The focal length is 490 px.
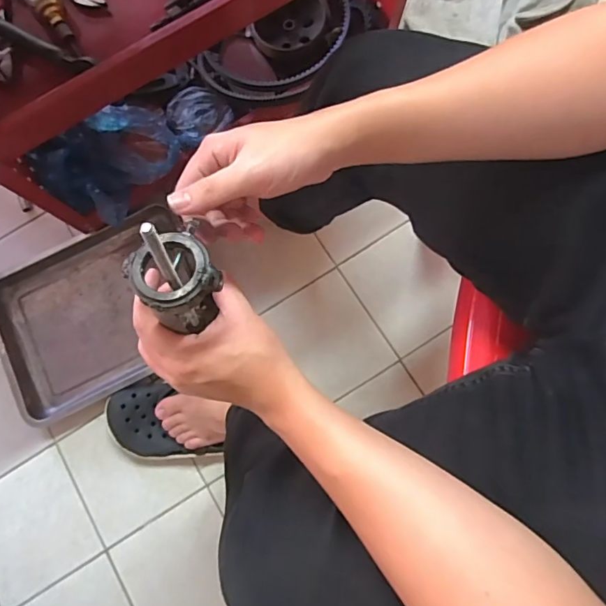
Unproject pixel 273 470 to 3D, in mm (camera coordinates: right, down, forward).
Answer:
(-27, 136, 420)

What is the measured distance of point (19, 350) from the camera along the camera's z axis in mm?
850

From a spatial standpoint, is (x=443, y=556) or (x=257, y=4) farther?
(x=257, y=4)

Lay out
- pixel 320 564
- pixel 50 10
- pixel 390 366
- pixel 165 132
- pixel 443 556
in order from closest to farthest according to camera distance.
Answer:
pixel 443 556 < pixel 320 564 < pixel 50 10 < pixel 165 132 < pixel 390 366

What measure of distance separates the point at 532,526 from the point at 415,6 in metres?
0.917

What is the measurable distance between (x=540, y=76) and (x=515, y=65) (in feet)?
0.056

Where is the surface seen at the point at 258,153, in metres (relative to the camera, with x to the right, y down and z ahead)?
(-0.029, -0.096, 0.299)

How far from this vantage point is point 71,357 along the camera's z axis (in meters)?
0.860

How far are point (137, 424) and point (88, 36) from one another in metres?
0.598

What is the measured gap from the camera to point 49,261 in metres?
0.853

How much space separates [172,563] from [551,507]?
2.229ft

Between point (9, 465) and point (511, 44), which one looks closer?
point (511, 44)

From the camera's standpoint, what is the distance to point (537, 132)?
1.103 ft

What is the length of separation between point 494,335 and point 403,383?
377 millimetres

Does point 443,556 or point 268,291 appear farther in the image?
point 268,291

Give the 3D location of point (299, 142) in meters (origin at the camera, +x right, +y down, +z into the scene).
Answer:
(-0.004, -0.104, 0.303)

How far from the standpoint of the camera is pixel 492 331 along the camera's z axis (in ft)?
1.700

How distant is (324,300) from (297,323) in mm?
66

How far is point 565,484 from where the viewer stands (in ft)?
1.188

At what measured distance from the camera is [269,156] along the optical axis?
0.976 ft

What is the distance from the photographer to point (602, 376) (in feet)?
1.273

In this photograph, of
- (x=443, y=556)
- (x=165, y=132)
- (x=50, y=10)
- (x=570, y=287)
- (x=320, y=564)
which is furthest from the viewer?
(x=165, y=132)

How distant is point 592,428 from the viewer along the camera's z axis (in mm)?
378
